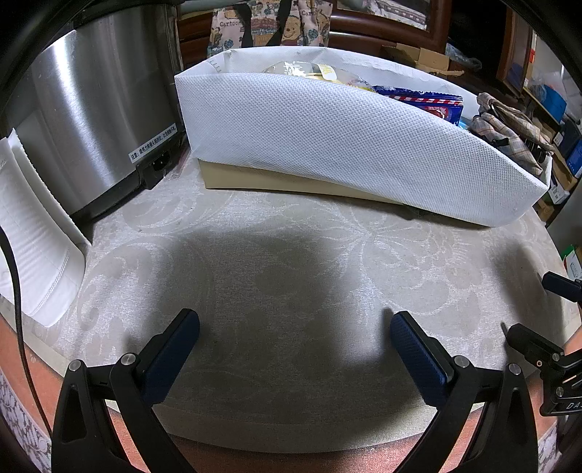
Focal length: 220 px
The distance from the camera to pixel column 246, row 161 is 131 mm.
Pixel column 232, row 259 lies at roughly 136 mm from the camera.
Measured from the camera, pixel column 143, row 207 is 166 mm away.
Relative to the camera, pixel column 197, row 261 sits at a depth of 134 mm.
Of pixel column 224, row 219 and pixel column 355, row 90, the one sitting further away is pixel column 224, row 219.
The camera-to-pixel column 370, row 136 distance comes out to 97 mm.
